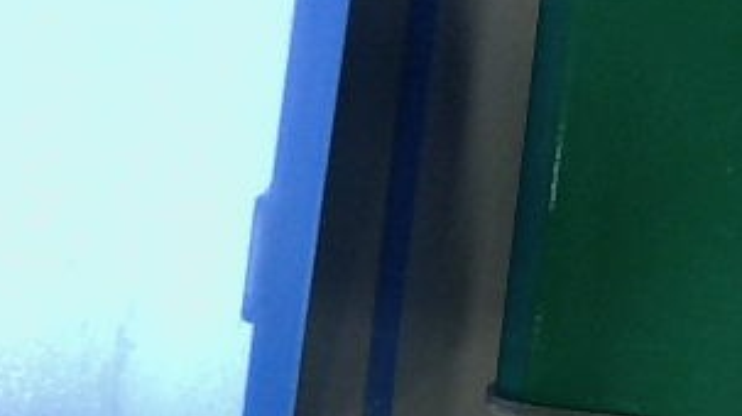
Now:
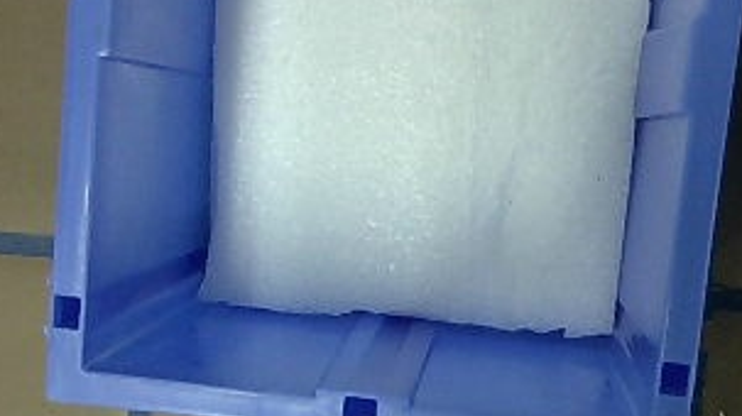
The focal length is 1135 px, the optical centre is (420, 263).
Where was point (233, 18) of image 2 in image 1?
out of view
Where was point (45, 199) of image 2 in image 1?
out of view
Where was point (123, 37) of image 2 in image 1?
out of view
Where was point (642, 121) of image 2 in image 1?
hidden
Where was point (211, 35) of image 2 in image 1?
out of view
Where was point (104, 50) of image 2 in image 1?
out of view
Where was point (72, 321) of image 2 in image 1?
out of view
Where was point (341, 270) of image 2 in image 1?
out of view
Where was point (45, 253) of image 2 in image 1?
out of view
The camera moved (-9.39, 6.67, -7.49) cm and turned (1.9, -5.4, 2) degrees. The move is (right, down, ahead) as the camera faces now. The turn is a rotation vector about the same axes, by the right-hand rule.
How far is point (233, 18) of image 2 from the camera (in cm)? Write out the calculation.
Match in image 1: out of view, so can't triangulate
Estimated depth: about 44.6 cm
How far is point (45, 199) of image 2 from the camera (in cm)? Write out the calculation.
Match in image 1: out of view, so can't triangulate
Estimated depth: about 49.3 cm
